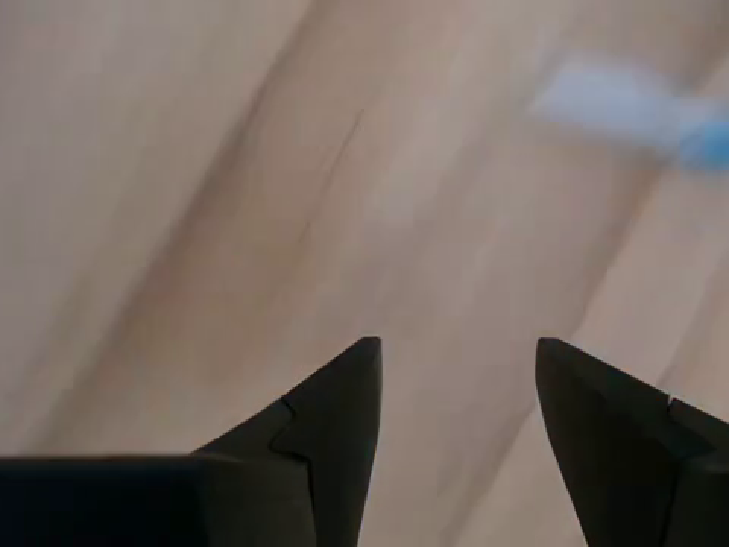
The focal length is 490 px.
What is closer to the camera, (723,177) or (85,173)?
(85,173)

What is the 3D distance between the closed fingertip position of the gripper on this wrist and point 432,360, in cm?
6.7

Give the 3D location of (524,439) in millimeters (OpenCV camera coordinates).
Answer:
(61, 63, 181)

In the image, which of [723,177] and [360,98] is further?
[723,177]

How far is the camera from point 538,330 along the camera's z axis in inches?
7.10

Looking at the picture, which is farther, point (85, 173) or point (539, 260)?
point (539, 260)

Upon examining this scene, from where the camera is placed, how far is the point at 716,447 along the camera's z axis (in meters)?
0.055

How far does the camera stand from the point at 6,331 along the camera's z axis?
15.2 centimetres

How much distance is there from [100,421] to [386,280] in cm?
9.8

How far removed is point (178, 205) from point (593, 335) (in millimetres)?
155

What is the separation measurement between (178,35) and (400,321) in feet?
0.373

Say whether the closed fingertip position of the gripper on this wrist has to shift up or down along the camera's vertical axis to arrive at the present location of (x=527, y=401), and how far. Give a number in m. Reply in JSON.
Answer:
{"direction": "down", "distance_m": 0.029}

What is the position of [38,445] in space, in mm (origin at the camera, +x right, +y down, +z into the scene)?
(-96, 51, 155)

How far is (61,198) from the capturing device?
153 mm

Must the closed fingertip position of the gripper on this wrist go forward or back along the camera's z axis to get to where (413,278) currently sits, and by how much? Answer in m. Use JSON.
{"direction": "forward", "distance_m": 0.064}

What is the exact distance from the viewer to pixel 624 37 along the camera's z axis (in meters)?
0.182

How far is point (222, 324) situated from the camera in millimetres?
162

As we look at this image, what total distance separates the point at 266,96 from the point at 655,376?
0.182 m

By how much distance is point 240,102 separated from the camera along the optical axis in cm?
16.0

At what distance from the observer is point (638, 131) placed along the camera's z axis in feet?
0.605

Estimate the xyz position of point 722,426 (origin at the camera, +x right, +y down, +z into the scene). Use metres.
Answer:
(0.048, 0.020, 0.060)

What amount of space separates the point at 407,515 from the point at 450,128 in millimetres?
139

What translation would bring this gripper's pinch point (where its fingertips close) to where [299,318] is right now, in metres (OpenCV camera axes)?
(-0.043, -0.005, 0.058)

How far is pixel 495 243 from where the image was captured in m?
0.176

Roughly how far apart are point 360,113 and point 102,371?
114 millimetres
